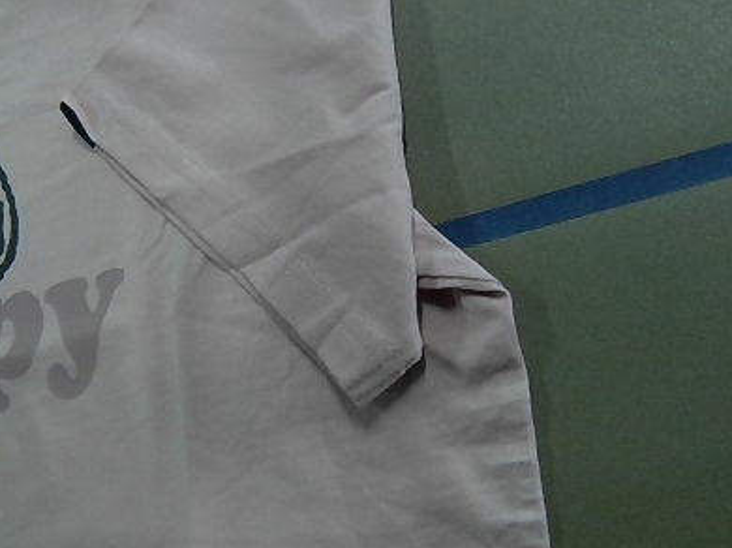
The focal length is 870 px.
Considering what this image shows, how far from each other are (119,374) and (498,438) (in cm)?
13.7

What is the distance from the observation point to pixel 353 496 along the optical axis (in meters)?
0.269

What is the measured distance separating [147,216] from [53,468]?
9.7 cm

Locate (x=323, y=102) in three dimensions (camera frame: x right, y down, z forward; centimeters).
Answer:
(-1.4, -5.8, 29.3)

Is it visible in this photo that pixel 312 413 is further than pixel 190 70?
No

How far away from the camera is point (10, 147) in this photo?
0.348 m

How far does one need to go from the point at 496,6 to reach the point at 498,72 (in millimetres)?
23

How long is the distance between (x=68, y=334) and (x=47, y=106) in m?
0.095

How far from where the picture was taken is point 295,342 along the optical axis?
286mm

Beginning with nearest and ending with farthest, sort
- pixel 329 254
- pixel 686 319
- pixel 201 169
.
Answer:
pixel 686 319 < pixel 329 254 < pixel 201 169

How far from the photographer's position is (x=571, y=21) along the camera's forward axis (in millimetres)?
279

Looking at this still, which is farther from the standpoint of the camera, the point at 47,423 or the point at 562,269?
the point at 47,423

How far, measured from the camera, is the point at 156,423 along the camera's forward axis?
0.980 feet

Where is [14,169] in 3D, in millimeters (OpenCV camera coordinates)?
(-141, -42, 345)

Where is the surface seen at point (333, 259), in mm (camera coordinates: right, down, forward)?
(-11, -5, 278)

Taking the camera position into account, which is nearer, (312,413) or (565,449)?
(565,449)

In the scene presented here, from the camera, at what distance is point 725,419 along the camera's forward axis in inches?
9.41

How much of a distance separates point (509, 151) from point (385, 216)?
4.5 cm

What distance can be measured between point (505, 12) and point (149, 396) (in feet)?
0.584

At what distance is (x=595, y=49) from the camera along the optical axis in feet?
0.899

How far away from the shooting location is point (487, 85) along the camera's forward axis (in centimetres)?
28.4

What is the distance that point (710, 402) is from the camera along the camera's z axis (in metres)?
0.241

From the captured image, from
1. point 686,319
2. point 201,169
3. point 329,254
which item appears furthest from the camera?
point 201,169
